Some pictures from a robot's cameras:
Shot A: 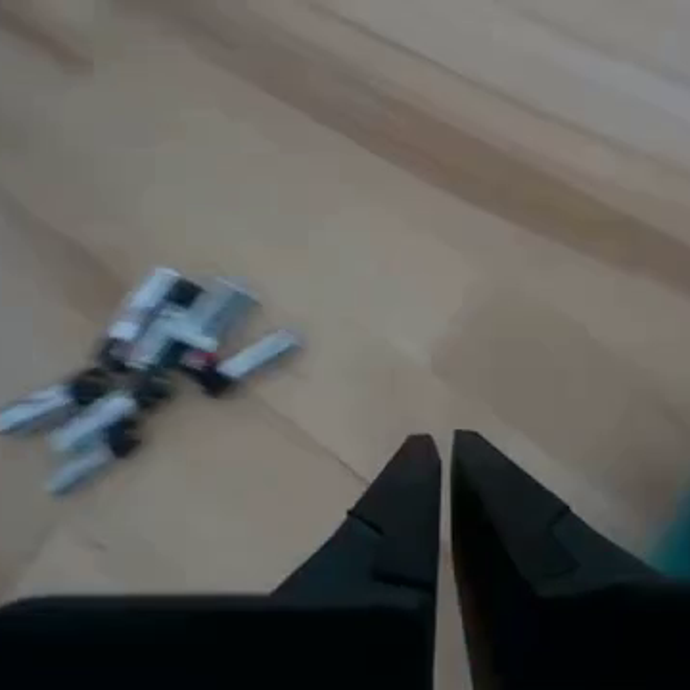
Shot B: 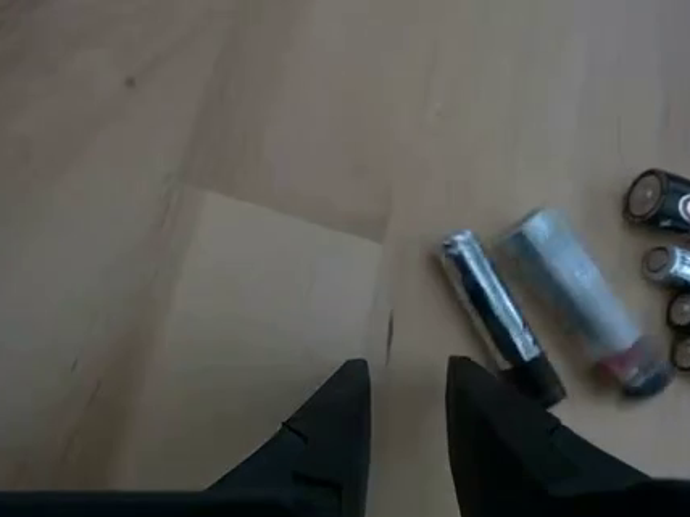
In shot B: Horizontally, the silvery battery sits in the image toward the right.
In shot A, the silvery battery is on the left.
